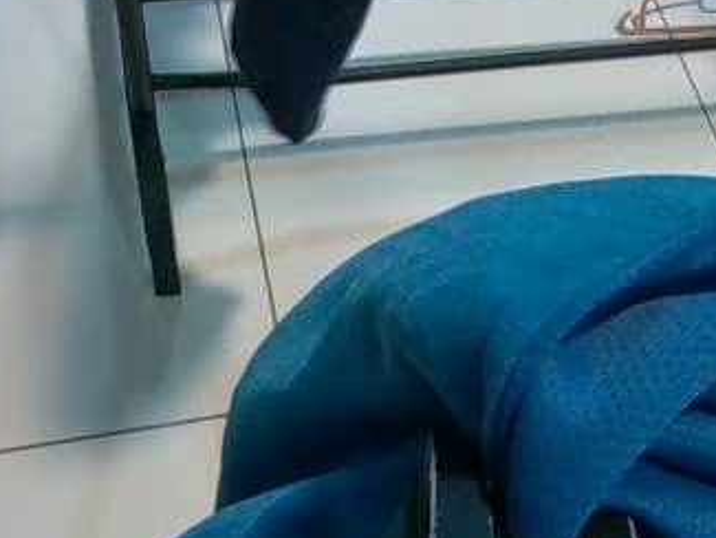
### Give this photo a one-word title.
Fabric

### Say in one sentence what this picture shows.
A large piece of blue fabric is bunched up in front of a dark metal rack standing on a pale tiled floor, with a dark cloth hanging at the top.

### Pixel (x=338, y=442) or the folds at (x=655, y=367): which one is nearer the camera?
The folds at (x=655, y=367)

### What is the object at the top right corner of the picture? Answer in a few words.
an orange-pink clothes hanger

